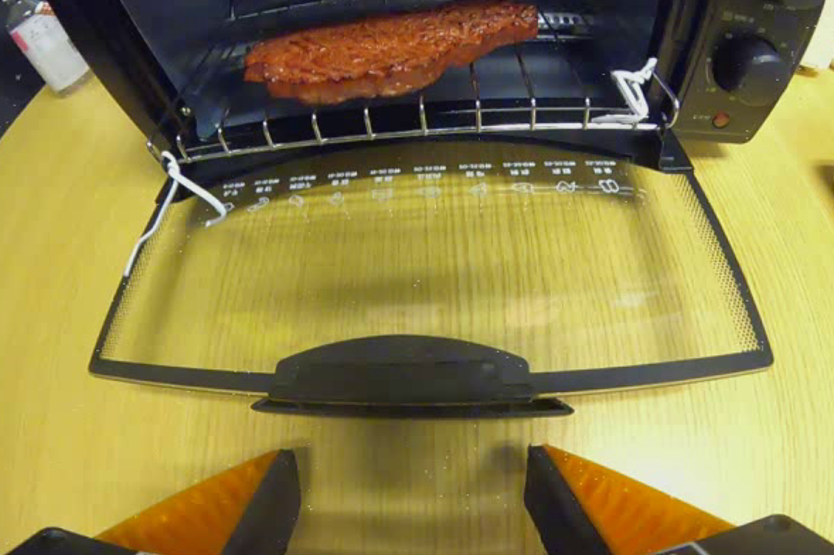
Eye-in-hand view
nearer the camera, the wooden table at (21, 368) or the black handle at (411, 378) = black handle
